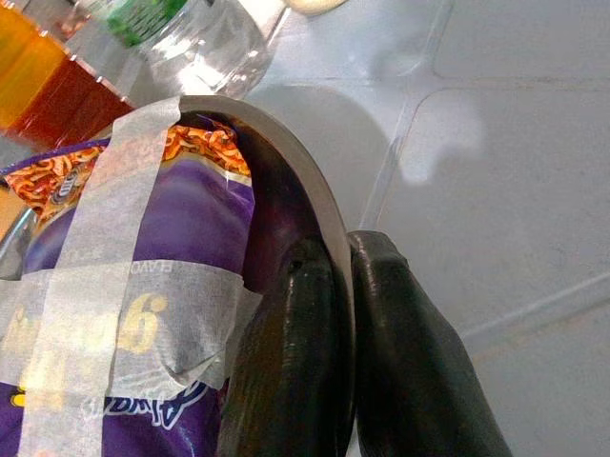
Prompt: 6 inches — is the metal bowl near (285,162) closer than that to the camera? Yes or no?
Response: yes

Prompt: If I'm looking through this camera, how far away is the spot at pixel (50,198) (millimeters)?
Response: 144 millimeters

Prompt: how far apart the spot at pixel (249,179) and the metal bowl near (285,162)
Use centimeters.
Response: 1.9 centimeters

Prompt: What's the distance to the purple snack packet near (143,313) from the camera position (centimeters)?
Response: 9.6 centimeters

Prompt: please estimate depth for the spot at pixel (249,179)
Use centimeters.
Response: 11.9 centimeters

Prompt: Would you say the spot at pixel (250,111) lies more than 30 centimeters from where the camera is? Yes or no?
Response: no

